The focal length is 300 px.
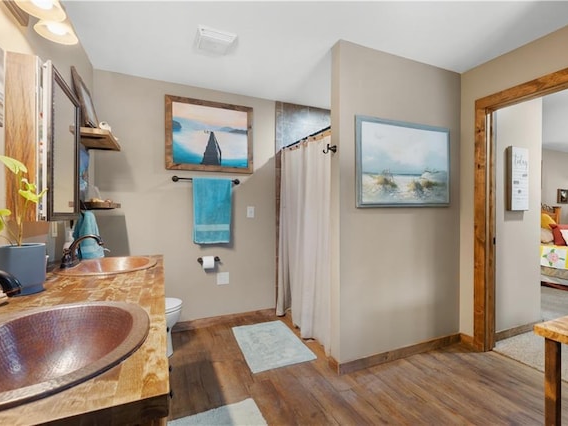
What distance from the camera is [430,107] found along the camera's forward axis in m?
2.34

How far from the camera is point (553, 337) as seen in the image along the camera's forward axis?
1053mm

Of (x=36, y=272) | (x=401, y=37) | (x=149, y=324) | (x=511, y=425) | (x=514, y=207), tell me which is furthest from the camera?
(x=514, y=207)

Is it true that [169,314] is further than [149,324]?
Yes

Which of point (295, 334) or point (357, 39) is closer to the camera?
point (357, 39)

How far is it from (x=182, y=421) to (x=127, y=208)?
1.68 m

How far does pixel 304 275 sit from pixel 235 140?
142 cm

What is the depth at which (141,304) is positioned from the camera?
0.95m

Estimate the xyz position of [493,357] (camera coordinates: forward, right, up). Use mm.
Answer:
(2186, 1568, -1080)

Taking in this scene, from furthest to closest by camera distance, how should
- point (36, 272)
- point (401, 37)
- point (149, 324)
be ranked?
point (401, 37), point (36, 272), point (149, 324)

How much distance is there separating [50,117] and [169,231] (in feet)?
4.80

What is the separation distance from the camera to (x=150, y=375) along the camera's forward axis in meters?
0.55

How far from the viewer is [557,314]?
2972 mm

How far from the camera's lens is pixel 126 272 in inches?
57.9

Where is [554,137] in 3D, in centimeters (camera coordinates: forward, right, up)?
(458, 427, 119)

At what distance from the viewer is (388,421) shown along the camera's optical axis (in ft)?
5.10

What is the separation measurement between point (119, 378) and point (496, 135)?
2.93 metres

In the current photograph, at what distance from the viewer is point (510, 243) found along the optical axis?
251 cm

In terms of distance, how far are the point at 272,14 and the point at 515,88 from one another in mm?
1768

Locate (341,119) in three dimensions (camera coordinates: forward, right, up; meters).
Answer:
(2.03, 0.39, 0.64)

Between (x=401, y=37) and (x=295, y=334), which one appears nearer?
(x=401, y=37)

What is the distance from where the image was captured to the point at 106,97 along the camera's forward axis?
2.48m

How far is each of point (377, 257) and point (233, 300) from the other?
148cm
